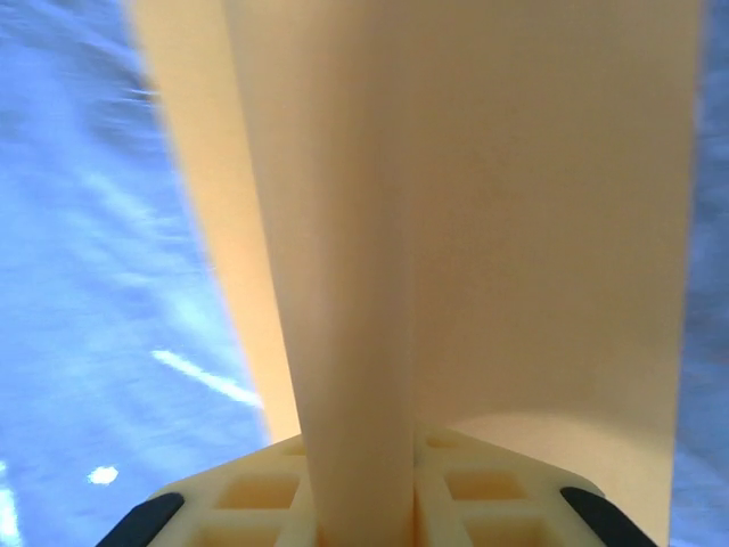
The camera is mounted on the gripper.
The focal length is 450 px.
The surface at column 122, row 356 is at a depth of 150 mm.
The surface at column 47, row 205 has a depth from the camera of 139 mm.
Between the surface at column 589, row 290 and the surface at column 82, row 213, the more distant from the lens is the surface at column 82, row 213.
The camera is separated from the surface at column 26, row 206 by 142 mm.
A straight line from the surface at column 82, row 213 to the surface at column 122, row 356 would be 49 mm long.
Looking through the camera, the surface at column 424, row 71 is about 83 mm away.
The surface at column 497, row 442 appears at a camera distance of 106 mm.
